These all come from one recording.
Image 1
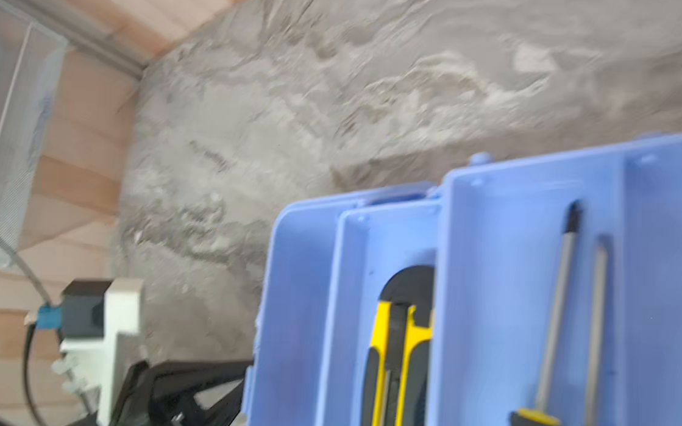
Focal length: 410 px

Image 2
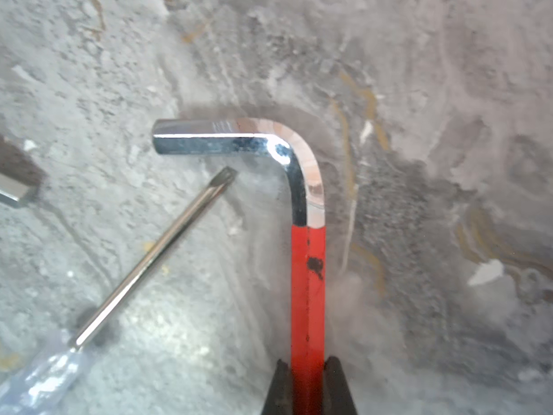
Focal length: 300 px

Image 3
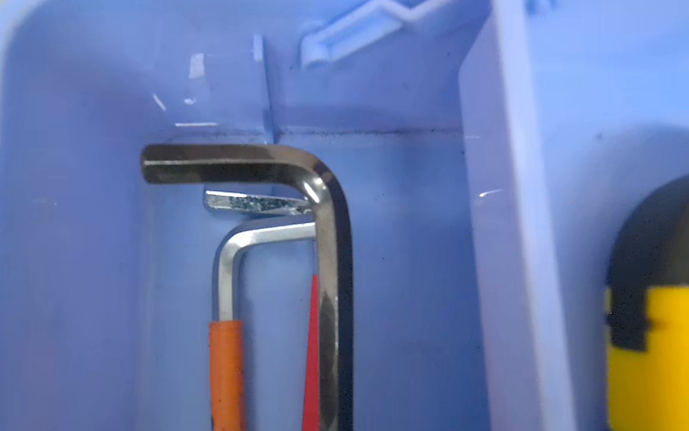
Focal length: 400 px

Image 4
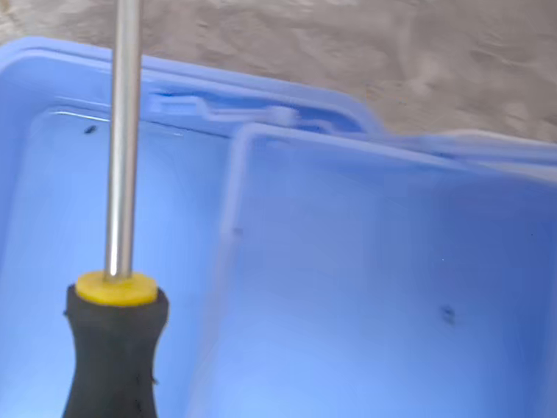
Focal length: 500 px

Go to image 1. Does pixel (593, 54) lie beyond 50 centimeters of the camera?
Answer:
No.
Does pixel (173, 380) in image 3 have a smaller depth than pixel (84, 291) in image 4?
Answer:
No.
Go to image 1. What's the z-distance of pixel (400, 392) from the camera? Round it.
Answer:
20 centimeters.
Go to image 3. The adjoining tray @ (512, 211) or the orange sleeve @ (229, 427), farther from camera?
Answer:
The orange sleeve.
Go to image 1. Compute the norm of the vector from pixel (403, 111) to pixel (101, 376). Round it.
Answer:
30 centimeters.
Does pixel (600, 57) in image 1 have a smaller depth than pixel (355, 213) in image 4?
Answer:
No.
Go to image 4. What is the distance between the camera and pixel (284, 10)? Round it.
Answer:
27 centimeters.
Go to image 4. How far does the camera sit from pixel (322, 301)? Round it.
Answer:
19 centimeters.
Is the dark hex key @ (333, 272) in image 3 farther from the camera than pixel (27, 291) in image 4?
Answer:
No.
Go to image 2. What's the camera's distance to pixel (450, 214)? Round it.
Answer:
10 centimeters.
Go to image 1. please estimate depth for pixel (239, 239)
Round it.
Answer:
48 centimeters.
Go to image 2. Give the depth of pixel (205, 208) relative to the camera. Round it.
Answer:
10 centimeters.
